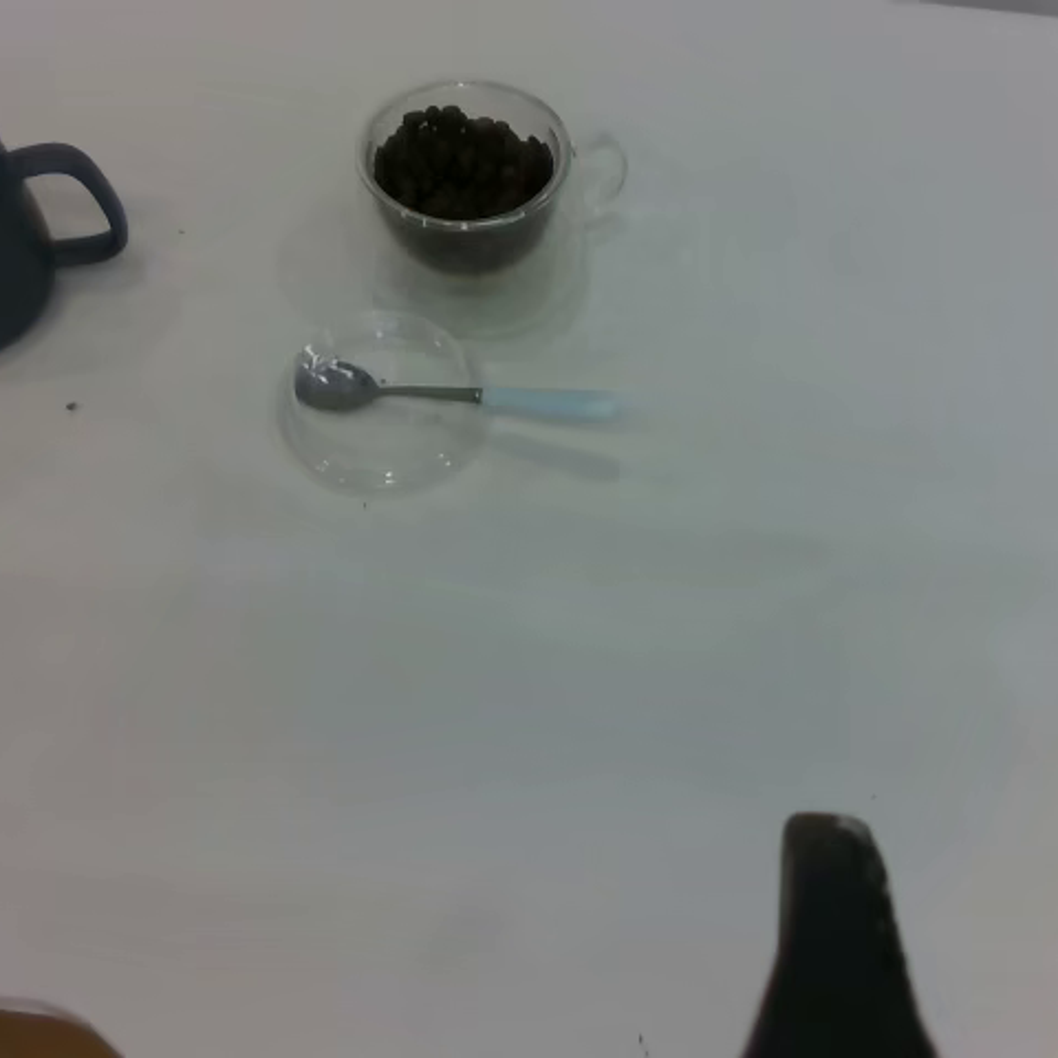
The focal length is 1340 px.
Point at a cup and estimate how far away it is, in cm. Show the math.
Position in the image: (455, 247)
Edge pixels: (426, 86), (520, 258)
Size in pixels = √((520 − 426)² + (258 − 86)²) = 196 px
True size ≈ 8.6 cm
Depth = focal length × true size / size in pixels = 1340 × 8.6 / 196 = 58.8 cm
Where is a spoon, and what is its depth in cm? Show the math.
Position in the image: (327, 384)
Edge pixels: (294, 384), (613, 396)
Size in pixels = √((613 − 294)² + (396 − 384)²) = 319 px
True size ≈ 13.6 cm
Depth = focal length × true size / size in pixels = 1340 × 13.6 / 319 = 57.1 cm
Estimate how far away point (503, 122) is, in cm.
57.7
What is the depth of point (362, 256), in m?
0.612
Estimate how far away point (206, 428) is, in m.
0.557
